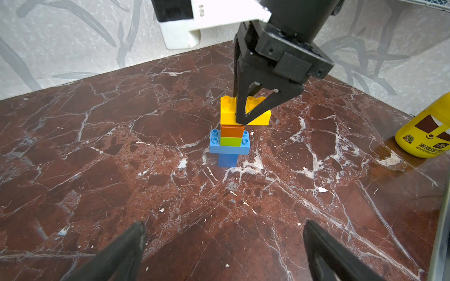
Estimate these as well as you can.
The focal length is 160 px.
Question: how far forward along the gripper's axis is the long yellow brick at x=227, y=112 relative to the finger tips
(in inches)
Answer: Roughly 5.1 in.

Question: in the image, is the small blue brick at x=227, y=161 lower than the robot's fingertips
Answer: No.

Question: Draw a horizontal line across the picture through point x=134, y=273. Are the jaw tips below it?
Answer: No.

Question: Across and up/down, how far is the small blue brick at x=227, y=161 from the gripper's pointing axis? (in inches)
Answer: In the end effector's frame, pointing the fingers straight at the small blue brick at x=227, y=161 calls for a shift of 0.3 in to the right and 2.7 in down.

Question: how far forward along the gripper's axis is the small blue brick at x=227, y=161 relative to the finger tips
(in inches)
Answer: Roughly 6.6 in.

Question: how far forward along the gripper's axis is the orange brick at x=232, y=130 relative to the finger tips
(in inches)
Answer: Roughly 5.4 in.

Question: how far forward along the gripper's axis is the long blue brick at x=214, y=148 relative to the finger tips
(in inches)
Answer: Roughly 6.0 in.

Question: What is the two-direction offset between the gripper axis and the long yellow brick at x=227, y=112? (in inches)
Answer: Go 0.2 in to the right and 1.0 in up.

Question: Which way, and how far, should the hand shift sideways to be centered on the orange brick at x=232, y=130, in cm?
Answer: Roughly 1.2 cm to the right.

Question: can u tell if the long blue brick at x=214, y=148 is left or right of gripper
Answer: Should be left.

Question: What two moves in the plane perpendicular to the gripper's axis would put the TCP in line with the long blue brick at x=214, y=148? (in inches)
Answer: In the gripper's frame, pointing the fingers straight at the long blue brick at x=214, y=148 calls for a shift of 0.6 in to the left and 1.4 in down.

